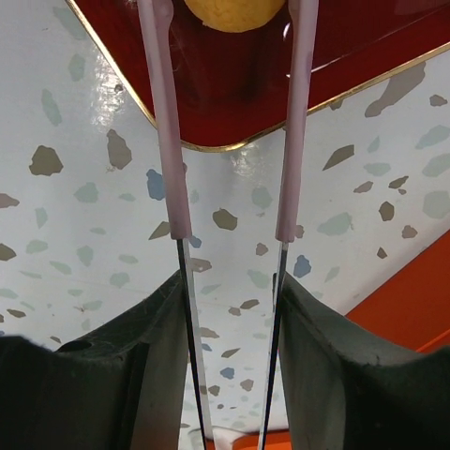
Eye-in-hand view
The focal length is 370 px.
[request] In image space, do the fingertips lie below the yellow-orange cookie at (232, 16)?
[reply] yep
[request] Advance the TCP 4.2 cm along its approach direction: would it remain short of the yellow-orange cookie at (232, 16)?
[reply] yep
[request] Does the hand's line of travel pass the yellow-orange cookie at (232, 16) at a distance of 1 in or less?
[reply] nope
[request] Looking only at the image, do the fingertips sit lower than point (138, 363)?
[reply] nope
